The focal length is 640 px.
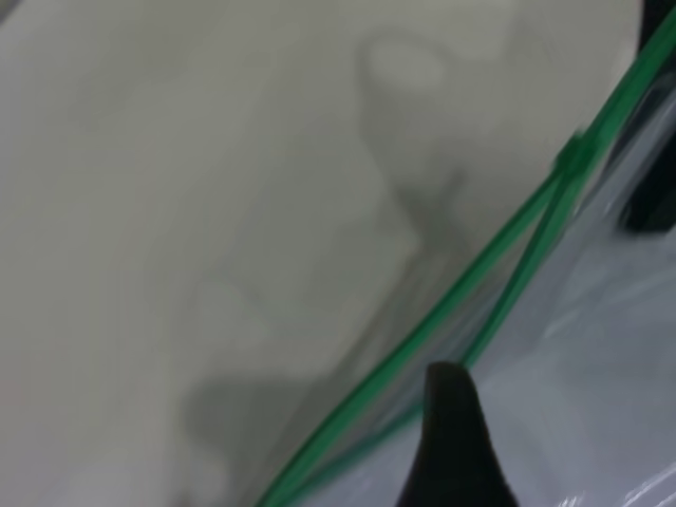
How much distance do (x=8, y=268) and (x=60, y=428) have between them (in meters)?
0.09

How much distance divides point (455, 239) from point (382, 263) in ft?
0.14

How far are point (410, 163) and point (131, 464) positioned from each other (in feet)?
0.69

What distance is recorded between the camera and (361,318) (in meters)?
0.33

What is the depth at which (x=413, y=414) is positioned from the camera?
0.10 metres

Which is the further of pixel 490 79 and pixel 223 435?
pixel 490 79

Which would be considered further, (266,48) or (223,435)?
(266,48)

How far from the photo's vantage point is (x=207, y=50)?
369 millimetres

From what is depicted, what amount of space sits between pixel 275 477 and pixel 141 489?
6.3 cm

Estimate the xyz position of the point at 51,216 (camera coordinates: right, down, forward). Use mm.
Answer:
(-152, -24, 339)

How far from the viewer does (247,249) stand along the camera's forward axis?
339 millimetres

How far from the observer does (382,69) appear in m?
0.37

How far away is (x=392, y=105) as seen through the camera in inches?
14.36

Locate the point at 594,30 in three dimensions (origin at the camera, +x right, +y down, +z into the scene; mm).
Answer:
(147, -137, 386)

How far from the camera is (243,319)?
330mm

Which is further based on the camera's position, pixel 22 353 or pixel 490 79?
pixel 490 79

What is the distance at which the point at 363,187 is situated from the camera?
351 millimetres

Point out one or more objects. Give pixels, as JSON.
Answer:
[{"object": "slider", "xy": [570, 156]}]
